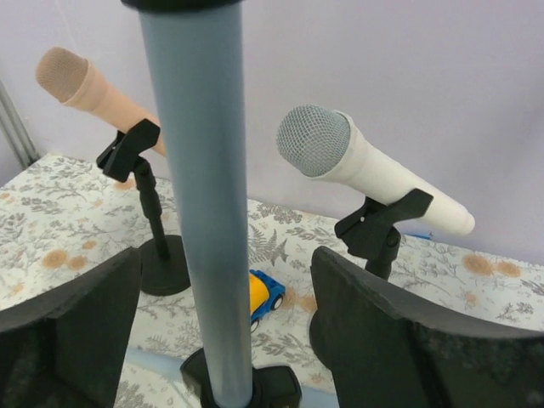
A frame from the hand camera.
Horizontally, does moving the gripper right lead toward the white microphone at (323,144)?
=> Yes
Using the white microphone as the baseline, is the black round-based mic holder at (165,272) farther from the camera or closer to it?
=> Farther
Which way does the white microphone have to go in the picture to reach the black round-based mic holder at (165,272)? Up or down?
=> Down
